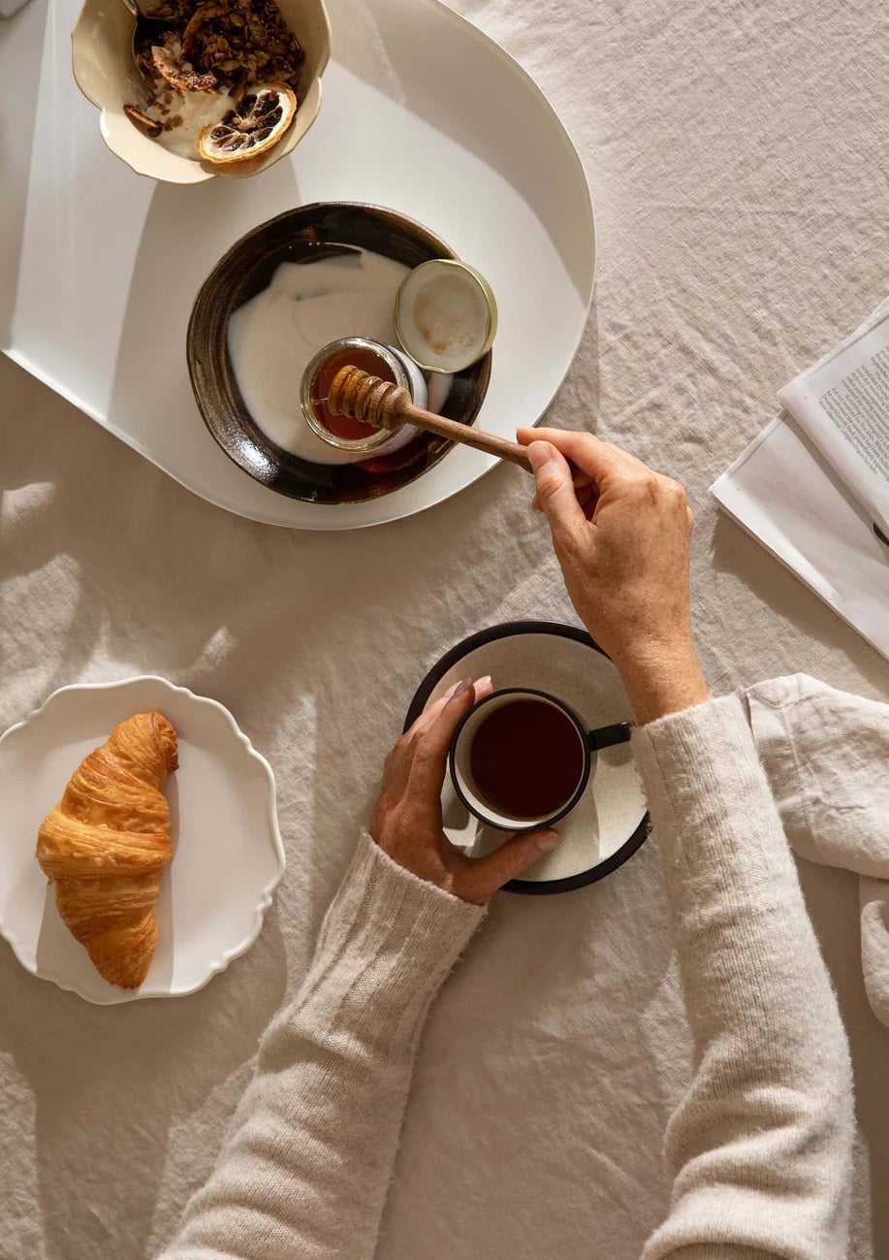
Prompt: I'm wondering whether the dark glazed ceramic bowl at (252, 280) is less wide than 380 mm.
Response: yes

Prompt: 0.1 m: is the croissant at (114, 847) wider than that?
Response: no

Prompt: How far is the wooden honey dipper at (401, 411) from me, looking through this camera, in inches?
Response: 28.4 in

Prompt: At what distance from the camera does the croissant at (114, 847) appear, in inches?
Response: 30.0 in

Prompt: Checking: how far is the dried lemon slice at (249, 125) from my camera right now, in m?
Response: 0.737 m

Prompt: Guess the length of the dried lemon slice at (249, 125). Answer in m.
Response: 0.058 m

